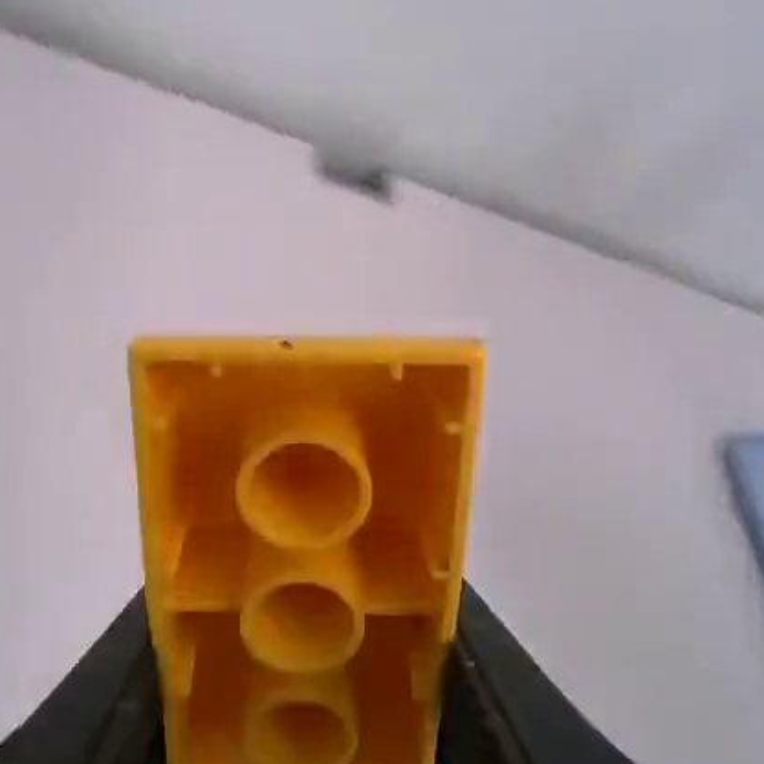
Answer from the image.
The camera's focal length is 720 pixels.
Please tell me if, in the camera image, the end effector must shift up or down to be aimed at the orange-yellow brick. Up.
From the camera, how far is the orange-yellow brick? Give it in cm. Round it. Approximately 7 centimeters.
